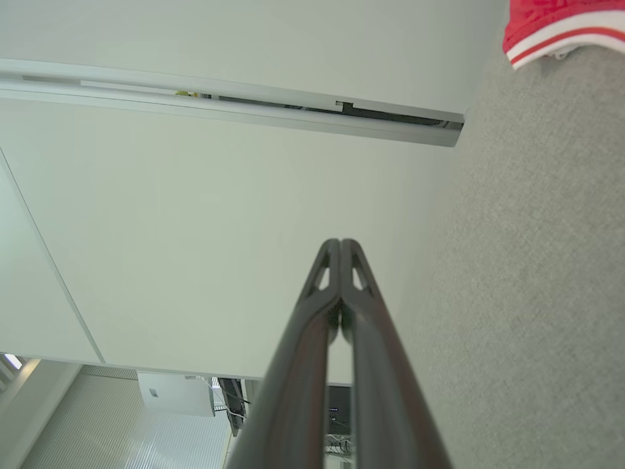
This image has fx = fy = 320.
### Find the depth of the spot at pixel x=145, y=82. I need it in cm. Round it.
Roughly 65 cm

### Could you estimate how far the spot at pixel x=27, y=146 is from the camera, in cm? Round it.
Roughly 74 cm

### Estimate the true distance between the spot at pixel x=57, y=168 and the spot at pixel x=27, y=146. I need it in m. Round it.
Roughly 0.07 m

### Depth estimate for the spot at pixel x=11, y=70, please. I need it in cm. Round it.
Roughly 65 cm

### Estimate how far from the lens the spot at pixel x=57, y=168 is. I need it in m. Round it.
Roughly 0.77 m

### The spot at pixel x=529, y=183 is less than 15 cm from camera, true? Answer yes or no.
No

